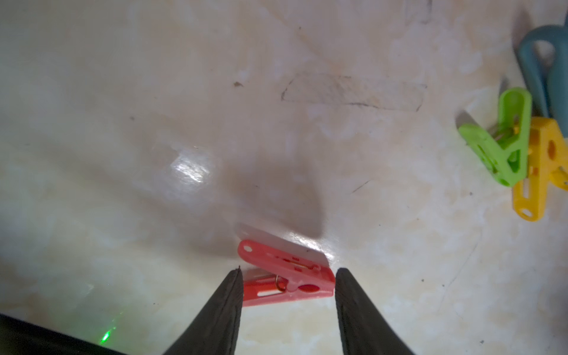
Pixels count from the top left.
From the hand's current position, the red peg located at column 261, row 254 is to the left.
